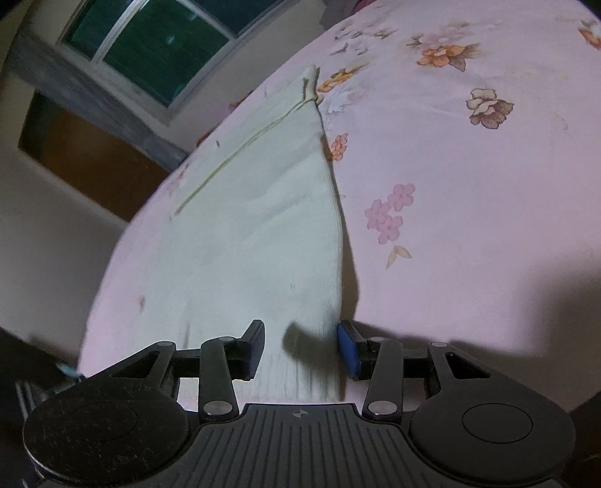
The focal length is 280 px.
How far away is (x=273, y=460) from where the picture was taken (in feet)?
0.138

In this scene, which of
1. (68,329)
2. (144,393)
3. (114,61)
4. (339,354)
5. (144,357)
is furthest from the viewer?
(68,329)

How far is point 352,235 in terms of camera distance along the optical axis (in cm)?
19.0

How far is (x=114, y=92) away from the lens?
1.580m

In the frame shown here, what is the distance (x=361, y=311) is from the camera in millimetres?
158

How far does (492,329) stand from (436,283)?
4.0 centimetres

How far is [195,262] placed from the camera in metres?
0.351

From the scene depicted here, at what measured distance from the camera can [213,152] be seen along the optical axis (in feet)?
1.920

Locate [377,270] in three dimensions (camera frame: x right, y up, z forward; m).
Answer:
(0.046, -0.006, 0.164)

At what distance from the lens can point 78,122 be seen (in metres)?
1.643

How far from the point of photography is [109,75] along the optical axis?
147.9cm

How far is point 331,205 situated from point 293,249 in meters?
0.047

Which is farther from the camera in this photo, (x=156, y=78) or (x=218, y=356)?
(x=156, y=78)

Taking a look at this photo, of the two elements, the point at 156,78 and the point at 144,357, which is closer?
the point at 144,357

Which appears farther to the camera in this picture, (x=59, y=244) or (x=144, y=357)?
(x=59, y=244)

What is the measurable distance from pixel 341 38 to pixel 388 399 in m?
0.660

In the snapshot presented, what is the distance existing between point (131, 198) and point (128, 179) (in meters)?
0.213

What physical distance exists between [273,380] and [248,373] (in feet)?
0.188

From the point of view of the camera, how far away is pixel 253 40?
1546 millimetres

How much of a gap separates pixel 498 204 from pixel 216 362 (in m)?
0.157

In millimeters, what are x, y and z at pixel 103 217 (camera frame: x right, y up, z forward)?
(-2062, 448, 2374)

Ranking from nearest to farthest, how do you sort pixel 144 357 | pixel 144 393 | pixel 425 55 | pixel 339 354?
1. pixel 144 393
2. pixel 144 357
3. pixel 339 354
4. pixel 425 55

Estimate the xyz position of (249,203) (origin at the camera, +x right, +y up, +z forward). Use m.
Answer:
(-0.061, 0.068, 0.324)
